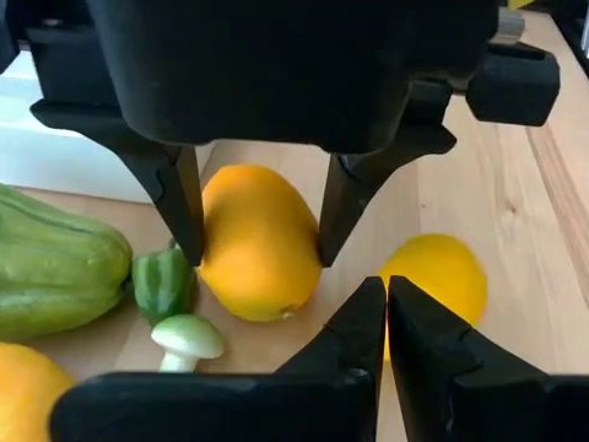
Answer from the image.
Estimate the straight-line distance from the gripper tips to the orange fruit located at [10, 381]. In cm, please. Leave out the unit. 12.2
how far is the small green pepper located at [163, 271] in front of gripper along the direction its pointing
In cm, please. Leave out the unit. 6.2
Do you need to move left to be aligned with the small green pepper located at [163, 271]? yes
